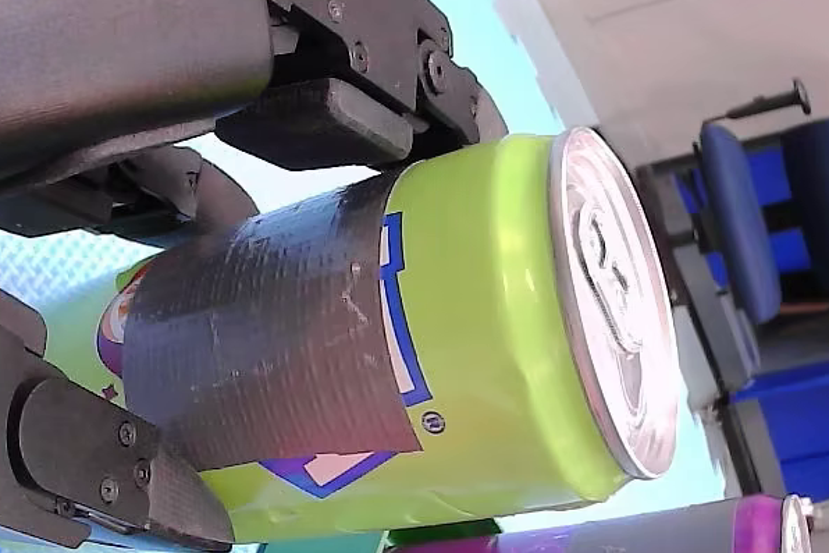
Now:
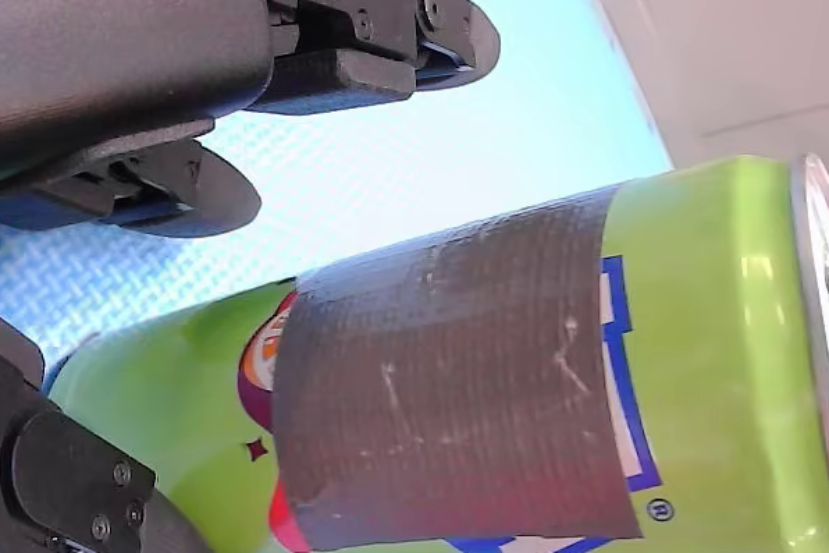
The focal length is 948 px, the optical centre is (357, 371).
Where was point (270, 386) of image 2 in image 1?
[122, 339]
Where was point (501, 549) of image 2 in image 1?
[306, 468]
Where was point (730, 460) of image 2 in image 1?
[488, 377]
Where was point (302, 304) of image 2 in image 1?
[152, 272]
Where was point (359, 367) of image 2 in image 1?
[191, 315]
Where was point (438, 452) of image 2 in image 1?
[252, 381]
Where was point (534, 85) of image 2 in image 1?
out of view
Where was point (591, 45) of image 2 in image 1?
out of view
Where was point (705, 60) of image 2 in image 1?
out of view
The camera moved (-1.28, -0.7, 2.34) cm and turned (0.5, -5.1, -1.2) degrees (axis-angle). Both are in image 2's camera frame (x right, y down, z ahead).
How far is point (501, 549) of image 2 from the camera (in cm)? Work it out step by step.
Same point in image 1: (306, 468)
Lens distortion: small
Corrected for the turn = (306, 468) rotated by (-0.5, 5.1, 1.2) degrees = (388, 476)
Parallax in x = 388 - 501 = -113 px
Pixels from centre = 388 - 357 = 31 px
Depth = (focal length * move right - pixels from centre * move ahead) / parallax = (948 * (-1.28) - 31 * 2.34) / (-113) = (-1213.44 - 72.54) / (-113) = -1285.98 / (-113) = 11.4 cm
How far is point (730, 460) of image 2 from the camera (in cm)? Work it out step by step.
Same point in image 1: (488, 377)
Lens distortion: too large to triangulate
Depth by eye ~ 9.2 cm
